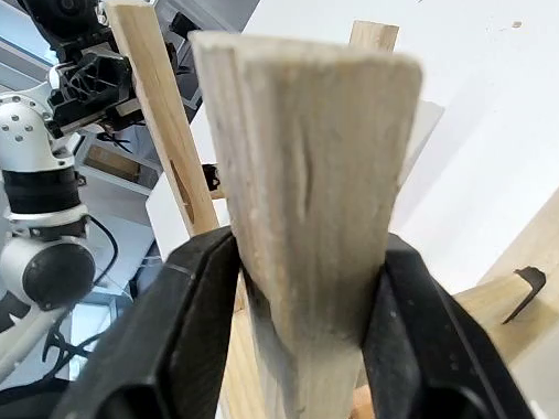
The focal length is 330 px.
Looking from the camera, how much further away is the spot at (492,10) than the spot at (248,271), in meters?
0.221 m.
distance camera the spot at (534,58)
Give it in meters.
0.259 m.
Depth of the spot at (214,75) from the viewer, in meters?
0.062 m.
